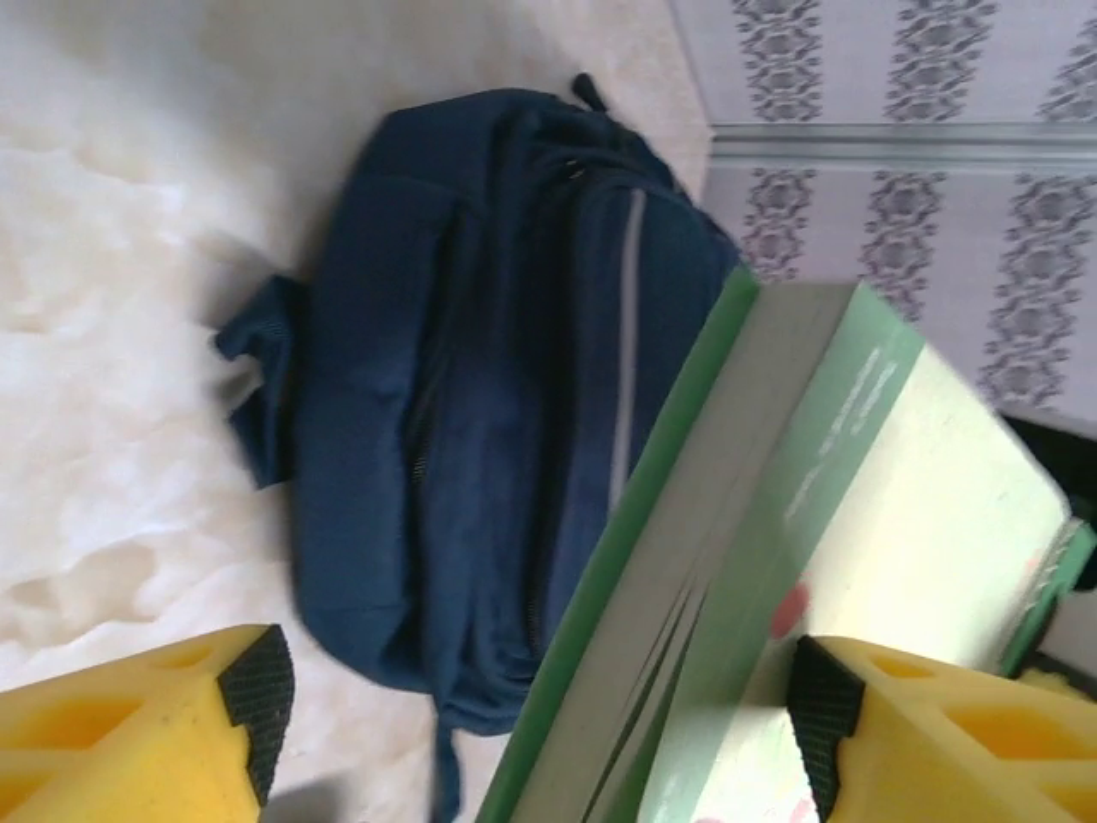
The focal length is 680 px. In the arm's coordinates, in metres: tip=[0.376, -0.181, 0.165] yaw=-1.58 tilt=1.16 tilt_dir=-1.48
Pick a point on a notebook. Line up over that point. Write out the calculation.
Notebook: pixel (823, 515)
Going straight down, the gripper lands at: (543, 663)
Offset right in the picture ~ 0.021 m
Offset up in the picture ~ 0.020 m
Picture right, in the arm's axes = (cos(yaw), sin(yaw)) = (cos(-1.58), sin(-1.58)) = (-0.009, -1.000)
Picture up, in the arm's axes = (-sin(yaw), cos(yaw)) = (1.000, -0.009)
Move = offset right * picture right + offset up * picture up = 0.021 * (-0.009, -1.000) + 0.020 * (1.000, -0.009) = (0.020, -0.021) m
Goal = tip + move = (0.376, -0.181) + (0.020, -0.021) = (0.396, -0.202) m
Distance to move = sqrt(0.020**2 + (-0.021)**2) = 0.029 m
Lined up before moving (within 0.02 m)? 0.029 >= 0.02, so no
